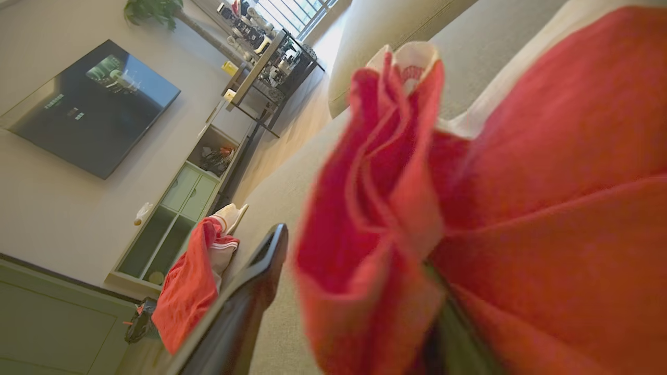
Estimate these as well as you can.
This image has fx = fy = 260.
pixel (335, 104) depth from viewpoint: 578 mm
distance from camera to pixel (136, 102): 2107 mm
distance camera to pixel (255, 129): 2816 mm
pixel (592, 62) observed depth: 122 mm
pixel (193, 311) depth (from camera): 287 mm
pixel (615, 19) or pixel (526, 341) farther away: pixel (615, 19)
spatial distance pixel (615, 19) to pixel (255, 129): 2914 mm
